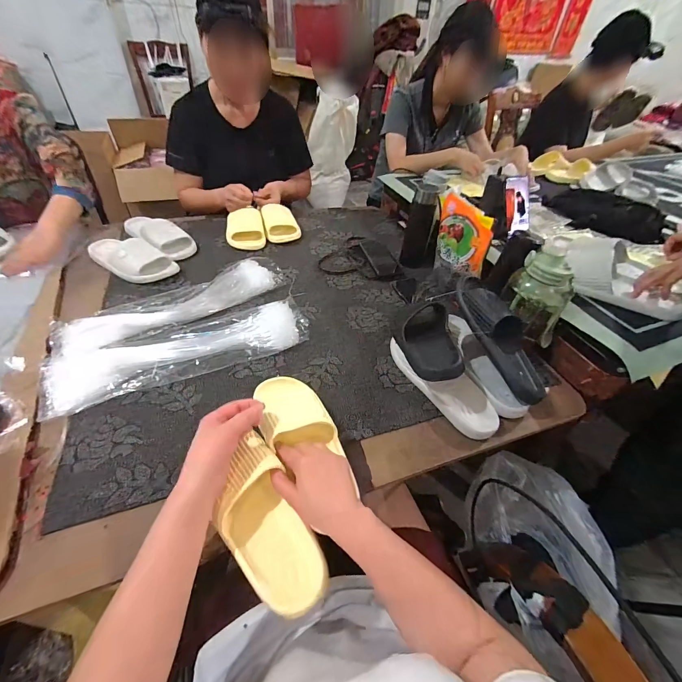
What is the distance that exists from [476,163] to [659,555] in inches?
56.18

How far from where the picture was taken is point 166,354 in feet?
1.980

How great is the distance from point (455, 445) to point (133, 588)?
0.451m

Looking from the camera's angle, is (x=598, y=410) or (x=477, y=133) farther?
(x=477, y=133)

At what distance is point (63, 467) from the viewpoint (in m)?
0.453

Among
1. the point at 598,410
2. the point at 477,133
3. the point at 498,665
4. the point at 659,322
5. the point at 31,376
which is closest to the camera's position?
the point at 498,665

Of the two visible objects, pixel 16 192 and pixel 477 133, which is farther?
pixel 477 133

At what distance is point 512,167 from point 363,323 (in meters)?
0.899

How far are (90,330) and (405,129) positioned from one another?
1271 mm

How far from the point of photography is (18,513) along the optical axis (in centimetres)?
40.4

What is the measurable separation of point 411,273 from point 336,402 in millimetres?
511

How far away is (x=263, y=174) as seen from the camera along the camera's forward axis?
1.130 metres

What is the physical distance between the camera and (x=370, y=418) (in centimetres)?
54.4

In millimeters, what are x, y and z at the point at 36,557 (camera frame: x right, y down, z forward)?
(-356, 254, 380)

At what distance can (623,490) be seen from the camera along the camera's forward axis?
3.660 feet

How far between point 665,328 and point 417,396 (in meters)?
0.535

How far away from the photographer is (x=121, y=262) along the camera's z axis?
0.746 metres

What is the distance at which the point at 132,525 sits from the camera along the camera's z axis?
41.4 centimetres

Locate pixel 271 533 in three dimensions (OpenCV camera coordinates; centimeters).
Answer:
(-8.7, 23.9, 40.3)

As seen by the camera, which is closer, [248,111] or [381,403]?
[381,403]

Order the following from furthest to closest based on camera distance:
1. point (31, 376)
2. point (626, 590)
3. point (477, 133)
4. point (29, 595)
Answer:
point (477, 133), point (626, 590), point (31, 376), point (29, 595)

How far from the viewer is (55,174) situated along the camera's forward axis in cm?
89.2

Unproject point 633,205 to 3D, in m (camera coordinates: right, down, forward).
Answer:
(0.805, -0.372, 0.893)
